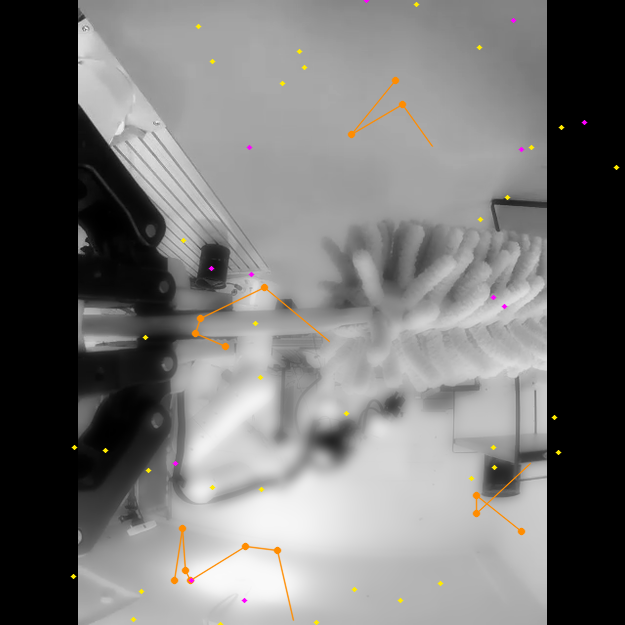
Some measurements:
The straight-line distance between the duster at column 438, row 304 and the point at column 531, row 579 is 3.068 m.
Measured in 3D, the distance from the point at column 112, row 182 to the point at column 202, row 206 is 0.709 m.
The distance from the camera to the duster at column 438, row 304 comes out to 0.136 m.
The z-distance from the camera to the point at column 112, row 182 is 0.078 m.
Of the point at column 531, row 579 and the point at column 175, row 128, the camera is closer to the point at column 175, row 128.
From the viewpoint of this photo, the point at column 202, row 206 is 0.735 m away.
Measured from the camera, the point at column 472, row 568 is 2.397 m away.
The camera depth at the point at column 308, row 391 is 2.307 m.
